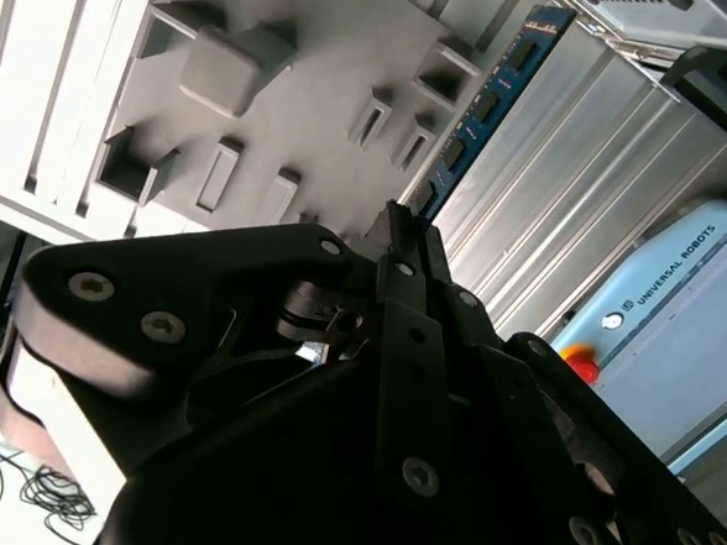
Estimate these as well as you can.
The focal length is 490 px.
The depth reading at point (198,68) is 20.5 centimeters.
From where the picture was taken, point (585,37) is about 32.8 centimeters away.
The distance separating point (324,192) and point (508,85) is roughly 24.0 centimeters.
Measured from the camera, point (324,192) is 37.7 centimeters away.
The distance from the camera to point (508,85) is 14.9 centimeters.
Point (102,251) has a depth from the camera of 8.3 centimeters.
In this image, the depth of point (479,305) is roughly 13.2 centimeters.
